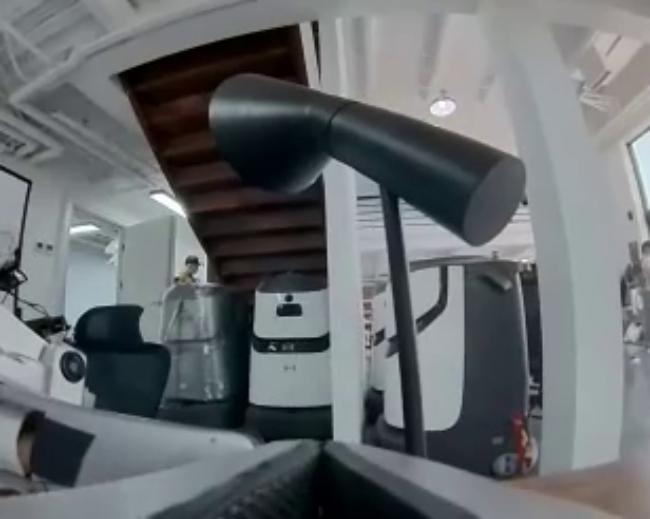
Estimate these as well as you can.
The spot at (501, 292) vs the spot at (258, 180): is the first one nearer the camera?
Nope.
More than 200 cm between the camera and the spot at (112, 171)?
Yep.
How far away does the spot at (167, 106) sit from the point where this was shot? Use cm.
Roughly 210 cm.
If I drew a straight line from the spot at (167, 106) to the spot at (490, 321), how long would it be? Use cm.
Roughly 249 cm.
